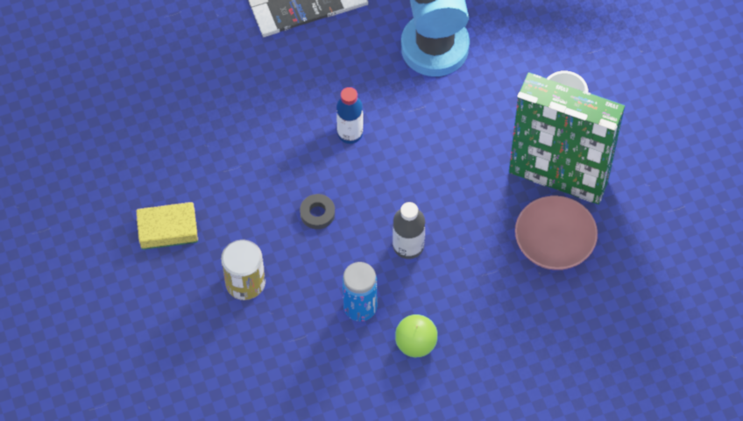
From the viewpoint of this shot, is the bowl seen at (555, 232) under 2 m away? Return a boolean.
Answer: false
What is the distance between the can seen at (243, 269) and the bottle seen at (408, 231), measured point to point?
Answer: 0.31 m
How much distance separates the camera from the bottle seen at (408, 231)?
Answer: 3.40 m
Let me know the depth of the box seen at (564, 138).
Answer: 3.39 m
